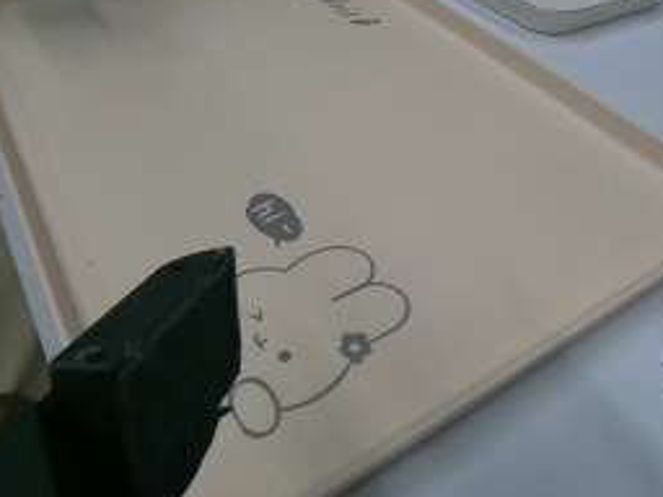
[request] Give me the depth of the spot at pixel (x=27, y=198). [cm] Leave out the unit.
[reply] 24.3
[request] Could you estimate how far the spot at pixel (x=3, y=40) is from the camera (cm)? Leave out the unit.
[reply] 34.5
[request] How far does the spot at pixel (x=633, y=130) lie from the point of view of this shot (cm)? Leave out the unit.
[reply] 26.7
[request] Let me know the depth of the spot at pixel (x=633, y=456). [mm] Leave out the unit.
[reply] 168
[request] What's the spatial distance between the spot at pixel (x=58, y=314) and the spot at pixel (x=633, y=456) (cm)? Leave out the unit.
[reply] 19.1
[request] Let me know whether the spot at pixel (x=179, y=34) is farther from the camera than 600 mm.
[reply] no
